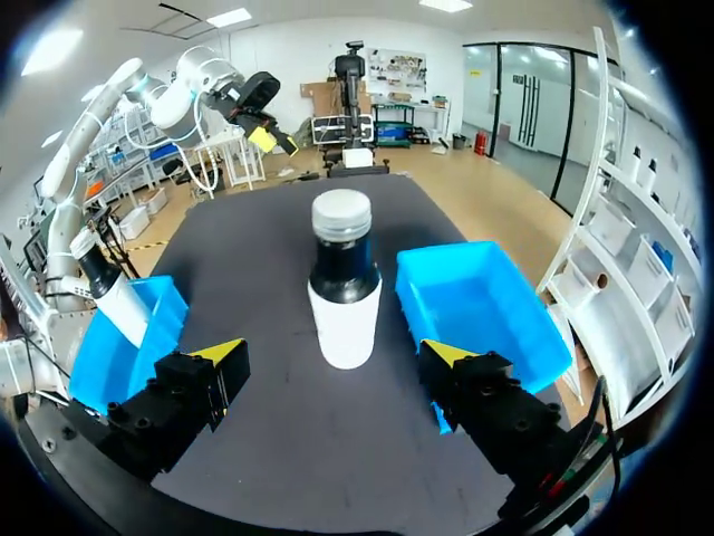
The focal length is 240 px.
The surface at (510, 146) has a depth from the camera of 2.86 meters.
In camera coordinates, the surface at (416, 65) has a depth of 3.10 meters.
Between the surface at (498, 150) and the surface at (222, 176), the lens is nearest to the surface at (222, 176).
